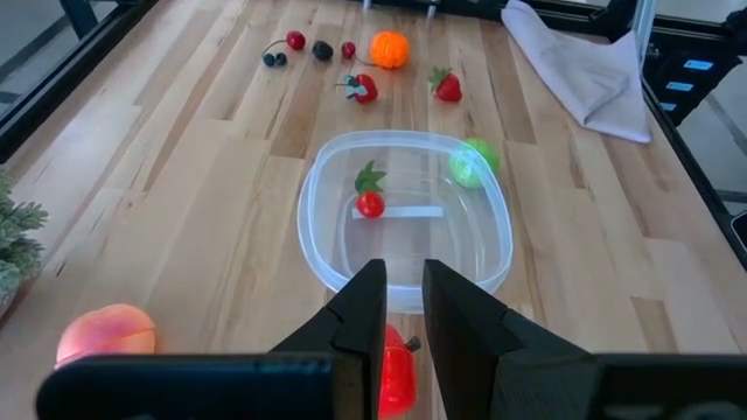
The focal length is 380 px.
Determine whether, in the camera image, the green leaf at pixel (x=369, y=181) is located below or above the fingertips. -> above
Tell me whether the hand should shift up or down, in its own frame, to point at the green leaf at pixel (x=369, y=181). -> down
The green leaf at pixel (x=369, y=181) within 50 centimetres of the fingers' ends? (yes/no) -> yes
